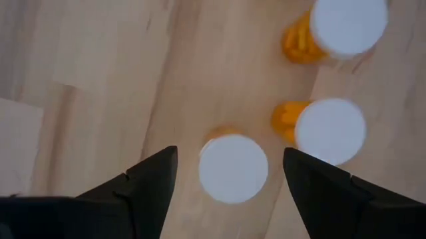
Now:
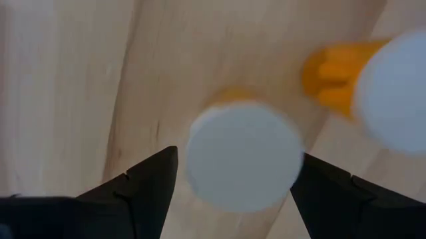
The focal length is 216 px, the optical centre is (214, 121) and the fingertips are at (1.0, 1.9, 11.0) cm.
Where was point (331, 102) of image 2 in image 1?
[290, 138]
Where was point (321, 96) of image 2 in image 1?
[285, 134]
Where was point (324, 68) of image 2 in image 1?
[284, 116]
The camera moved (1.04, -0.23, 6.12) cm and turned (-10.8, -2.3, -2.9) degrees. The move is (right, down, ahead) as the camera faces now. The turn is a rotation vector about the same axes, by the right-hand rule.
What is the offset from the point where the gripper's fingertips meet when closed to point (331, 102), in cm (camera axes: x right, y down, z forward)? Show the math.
Same point in image 1: (290, 138)
Lens distortion: small
With the camera's turn undone = (290, 138) rotated by (10.8, 2.3, 2.9) degrees = (300, 101)
Disparity in x = 300 − 331 = -31 px
Pixels from centre = 300 − 214 = 86 px
Depth = (focal length × move right − pixels from centre × move ahead) / disparity = (216 × 1.04 − 86 × 6.12) / (-31) = (224.64 − 526.32) / (-31) = -301.68 / (-31) = 9.7 cm
Right of the camera = (x − centre x) × depth / focal length = (331 − 214) × 9.7 / 216 = 5.3 cm
Down from the camera = (y − centre y) × depth / focal length = (102 − 121) × 9.7 / 216 = -0.9 cm
Offset = (right, down, depth) − fingertips = (5.3, -0.9, 9.7) − (1.0, 1.9, 11.0) = (4.3, -2.8, -1.3) cm
If I closed now, would that point be between the fingertips? no
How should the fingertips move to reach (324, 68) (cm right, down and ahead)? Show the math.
Same point in image 1: (284, 116)
Lens distortion: small
With the camera's turn undone = (284, 116) rotated by (10.8, 2.3, 2.9) degrees = (297, 78)
Disparity in x = 297 − 324 = -27 px
Pixels from centre = 297 − 214 = 83 px
Depth = (focal length × move right − pixels from centre × move ahead) / disparity = (216 × 1.04 − 83 × 6.12) / (-27) = (224.64 − 507.96) / (-27) = -283.32 / (-27) = 10.5 cm
Right of the camera = (x − centre x) × depth / focal length = (324 − 214) × 10.5 / 216 = 5.3 cm
Down from the camera = (y − centre y) × depth / focal length = (68 − 121) × 10.5 / 216 = -2.6 cm
Offset = (right, down, depth) − fingertips = (5.3, -2.6, 10.5) − (1.0, 1.9, 11.0) = (4.3, -4.5, -0.5) cm
If I closed now, would that point be between the fingertips? no
